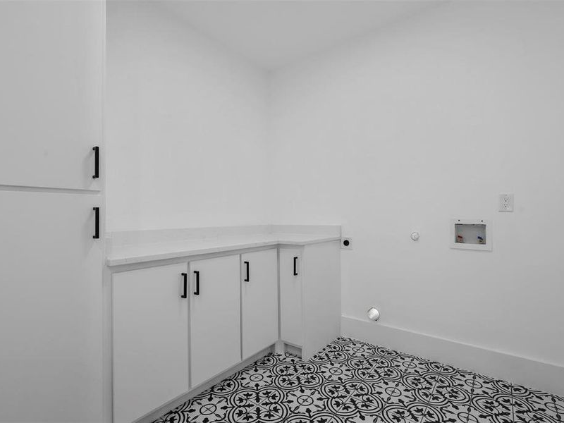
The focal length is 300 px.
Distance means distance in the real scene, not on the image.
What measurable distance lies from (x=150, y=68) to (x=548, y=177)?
8.73 ft

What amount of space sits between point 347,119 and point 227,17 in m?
1.23

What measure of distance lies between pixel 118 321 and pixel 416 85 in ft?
7.92

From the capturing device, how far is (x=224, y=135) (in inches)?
105

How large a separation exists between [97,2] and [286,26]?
1.47m

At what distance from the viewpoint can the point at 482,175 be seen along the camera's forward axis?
1.96m

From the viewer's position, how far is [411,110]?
7.41 ft

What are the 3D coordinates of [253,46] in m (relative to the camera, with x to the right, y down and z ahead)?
(-0.25, -1.46, 2.68)

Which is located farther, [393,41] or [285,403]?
[393,41]

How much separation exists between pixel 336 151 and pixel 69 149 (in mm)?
1955

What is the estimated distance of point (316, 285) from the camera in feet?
7.45

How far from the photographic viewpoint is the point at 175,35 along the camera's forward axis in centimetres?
230

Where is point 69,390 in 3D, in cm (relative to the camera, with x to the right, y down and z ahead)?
(-87, 74, 126)

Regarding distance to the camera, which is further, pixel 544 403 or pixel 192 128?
pixel 192 128

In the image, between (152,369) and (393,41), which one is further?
(393,41)

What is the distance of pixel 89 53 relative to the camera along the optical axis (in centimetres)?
130

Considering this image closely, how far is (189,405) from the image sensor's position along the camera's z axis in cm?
166

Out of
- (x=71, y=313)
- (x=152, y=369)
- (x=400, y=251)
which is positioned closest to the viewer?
(x=71, y=313)

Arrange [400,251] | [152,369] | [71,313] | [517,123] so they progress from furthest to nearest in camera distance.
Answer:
[400,251], [517,123], [152,369], [71,313]

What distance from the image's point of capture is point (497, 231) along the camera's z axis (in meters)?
1.92

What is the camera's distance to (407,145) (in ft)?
7.47

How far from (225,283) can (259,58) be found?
7.07 feet

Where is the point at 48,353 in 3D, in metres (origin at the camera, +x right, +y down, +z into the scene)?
(-0.92, 0.56, 1.20)
